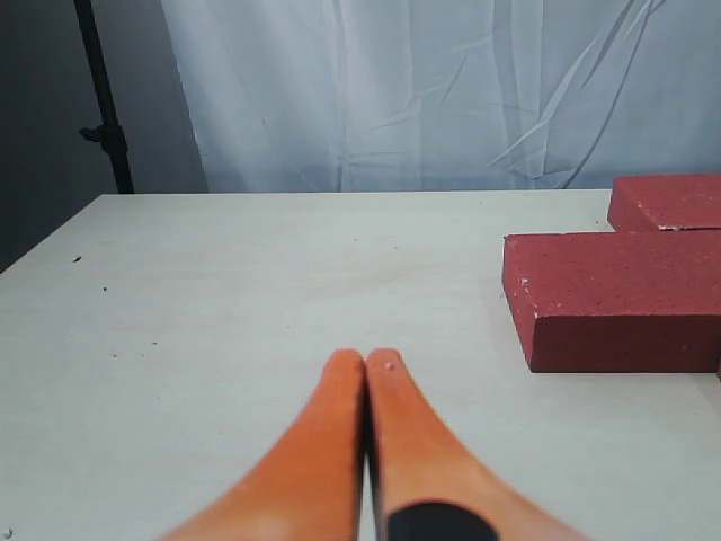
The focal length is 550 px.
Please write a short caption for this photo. Gripper over a tabletop with blocks
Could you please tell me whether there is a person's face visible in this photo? No, there is no person's face visible in the photo.
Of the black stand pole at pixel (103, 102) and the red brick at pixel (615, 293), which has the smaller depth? The red brick
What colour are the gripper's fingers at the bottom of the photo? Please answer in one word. Orange
